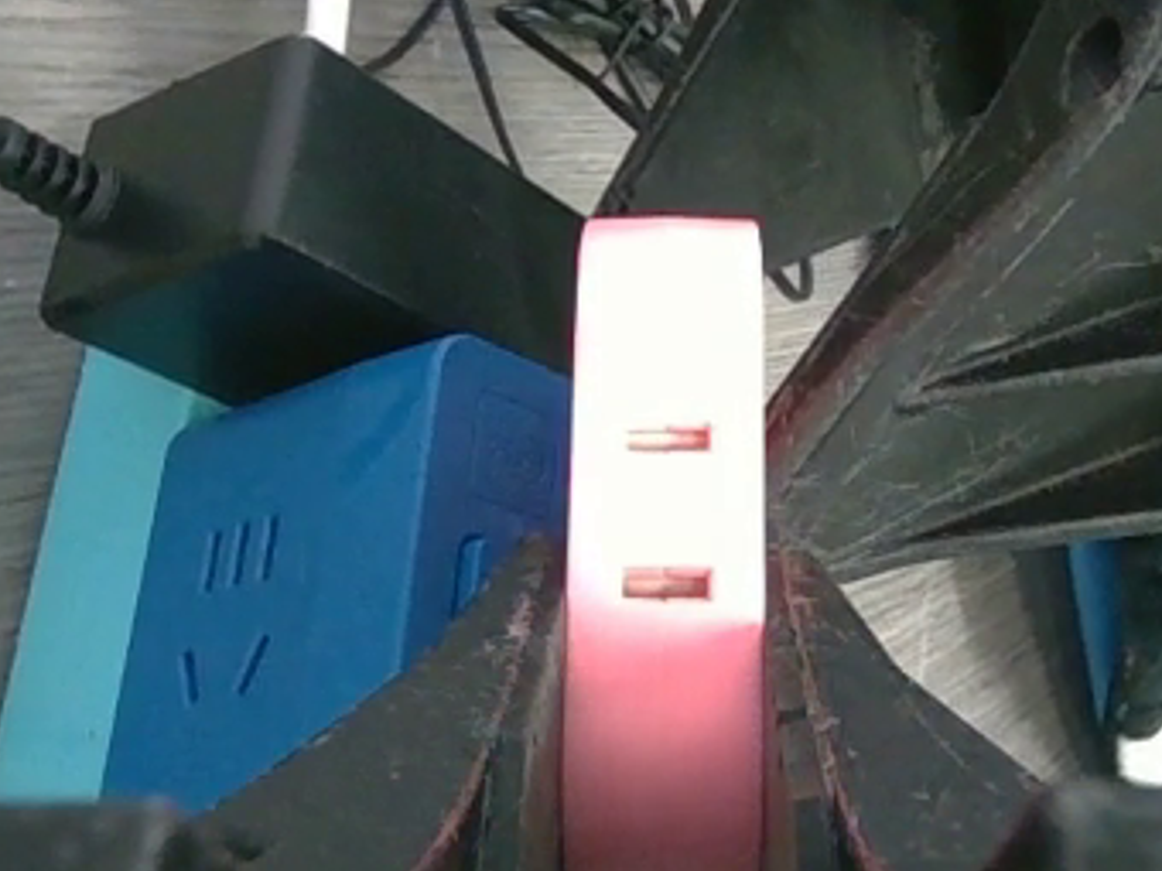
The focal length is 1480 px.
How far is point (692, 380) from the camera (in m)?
0.13
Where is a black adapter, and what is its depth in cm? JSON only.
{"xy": [326, 237], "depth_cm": 17.1}
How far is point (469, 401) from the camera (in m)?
0.17
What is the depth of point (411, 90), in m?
0.29
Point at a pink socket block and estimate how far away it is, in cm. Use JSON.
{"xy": [668, 305], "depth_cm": 12.9}
